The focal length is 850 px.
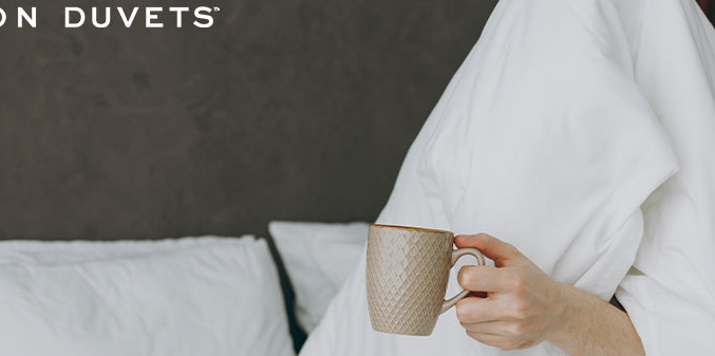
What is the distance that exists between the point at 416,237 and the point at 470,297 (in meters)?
0.12

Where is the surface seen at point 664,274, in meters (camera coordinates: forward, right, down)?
(0.93, 0.34, 0.11)

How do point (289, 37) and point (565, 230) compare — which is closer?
point (565, 230)

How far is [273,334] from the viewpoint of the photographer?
70.0 inches

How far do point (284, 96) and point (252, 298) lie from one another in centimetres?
52

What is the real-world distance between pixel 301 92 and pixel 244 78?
147 mm

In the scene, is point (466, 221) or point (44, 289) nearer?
point (466, 221)

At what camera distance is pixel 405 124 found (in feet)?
7.23

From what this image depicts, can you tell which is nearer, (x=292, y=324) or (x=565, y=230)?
(x=565, y=230)

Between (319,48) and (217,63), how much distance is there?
26 centimetres

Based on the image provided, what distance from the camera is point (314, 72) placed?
81.7 inches

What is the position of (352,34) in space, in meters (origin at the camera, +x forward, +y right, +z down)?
(2.11, -0.01, -0.36)

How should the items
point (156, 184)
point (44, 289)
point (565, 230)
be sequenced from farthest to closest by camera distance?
point (156, 184) > point (44, 289) > point (565, 230)

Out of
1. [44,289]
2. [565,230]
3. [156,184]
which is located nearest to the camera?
[565,230]

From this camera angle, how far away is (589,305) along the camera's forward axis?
0.93 m

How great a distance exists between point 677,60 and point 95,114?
1265mm

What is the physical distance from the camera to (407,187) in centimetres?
121

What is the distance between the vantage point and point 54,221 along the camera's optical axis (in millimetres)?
1809

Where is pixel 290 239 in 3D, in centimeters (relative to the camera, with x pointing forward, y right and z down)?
(200, -16, 14)

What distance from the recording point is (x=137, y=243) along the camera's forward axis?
186cm

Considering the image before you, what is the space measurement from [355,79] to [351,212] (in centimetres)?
34

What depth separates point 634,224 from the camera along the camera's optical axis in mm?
907

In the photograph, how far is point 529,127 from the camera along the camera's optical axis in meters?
0.94
